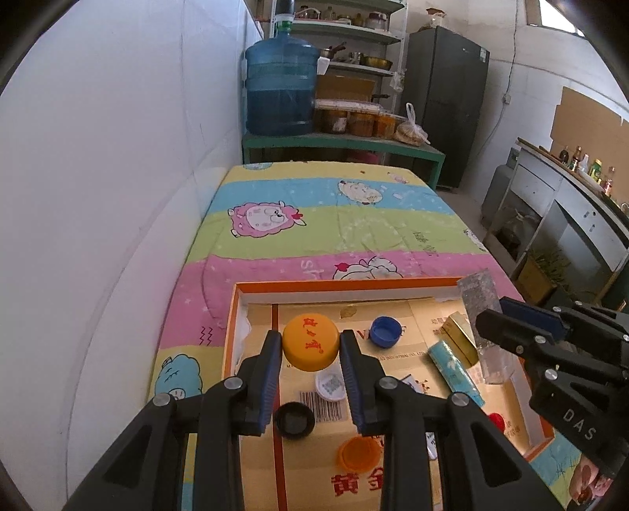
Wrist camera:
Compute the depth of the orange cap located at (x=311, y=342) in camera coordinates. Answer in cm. 11.5 centimeters
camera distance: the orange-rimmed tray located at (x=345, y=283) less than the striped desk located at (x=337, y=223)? yes
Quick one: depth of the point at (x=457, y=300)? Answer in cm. 26.2 centimeters
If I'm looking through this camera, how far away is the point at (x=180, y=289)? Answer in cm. 25.7 centimeters
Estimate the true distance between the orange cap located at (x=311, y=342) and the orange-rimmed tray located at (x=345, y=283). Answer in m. 0.128 meters
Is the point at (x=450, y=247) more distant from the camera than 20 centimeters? yes
